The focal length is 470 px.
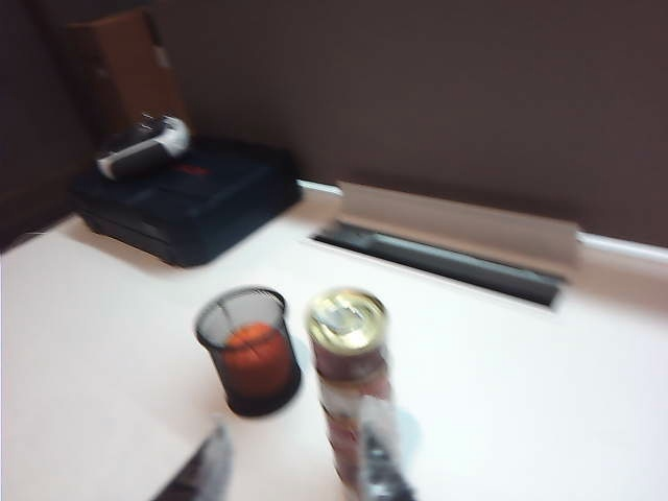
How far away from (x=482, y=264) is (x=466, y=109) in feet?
0.671

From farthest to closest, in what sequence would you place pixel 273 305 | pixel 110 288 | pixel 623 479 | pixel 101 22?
pixel 101 22, pixel 110 288, pixel 273 305, pixel 623 479

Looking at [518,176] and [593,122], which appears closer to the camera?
[593,122]

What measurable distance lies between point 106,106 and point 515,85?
2874 mm

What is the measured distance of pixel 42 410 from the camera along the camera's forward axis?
1.756 ft

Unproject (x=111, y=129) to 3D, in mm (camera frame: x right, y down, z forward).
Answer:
(-1432, -745, 2987)

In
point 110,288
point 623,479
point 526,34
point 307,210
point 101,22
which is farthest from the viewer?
point 101,22

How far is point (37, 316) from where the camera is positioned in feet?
2.289

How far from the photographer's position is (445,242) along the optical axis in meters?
0.692

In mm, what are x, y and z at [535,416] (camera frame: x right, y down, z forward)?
(177, 152, 431)

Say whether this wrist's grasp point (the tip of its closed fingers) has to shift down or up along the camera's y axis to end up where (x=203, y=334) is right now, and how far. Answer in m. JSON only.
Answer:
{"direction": "down", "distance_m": 0.045}

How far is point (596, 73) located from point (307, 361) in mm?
439

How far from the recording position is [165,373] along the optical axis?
555mm

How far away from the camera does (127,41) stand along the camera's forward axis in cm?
261.2

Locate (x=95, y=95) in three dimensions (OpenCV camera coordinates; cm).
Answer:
(-146.6, -92.1, 286.2)

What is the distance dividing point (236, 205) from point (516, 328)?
0.453 metres

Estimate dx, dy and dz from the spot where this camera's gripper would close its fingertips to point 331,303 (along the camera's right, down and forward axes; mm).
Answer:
(3, 0, 230)

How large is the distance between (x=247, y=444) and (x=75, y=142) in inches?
128.07

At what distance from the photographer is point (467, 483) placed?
390 mm

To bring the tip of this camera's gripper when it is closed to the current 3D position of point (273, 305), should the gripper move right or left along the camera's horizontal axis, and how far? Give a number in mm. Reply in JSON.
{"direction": "left", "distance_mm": 59}

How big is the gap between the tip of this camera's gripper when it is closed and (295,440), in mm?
384

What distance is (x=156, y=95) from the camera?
280.9 cm

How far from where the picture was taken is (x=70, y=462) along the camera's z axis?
0.470m

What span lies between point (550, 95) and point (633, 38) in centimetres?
9.6

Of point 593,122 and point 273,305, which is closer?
point 273,305

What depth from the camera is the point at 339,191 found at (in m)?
0.854

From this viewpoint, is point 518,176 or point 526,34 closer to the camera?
point 526,34
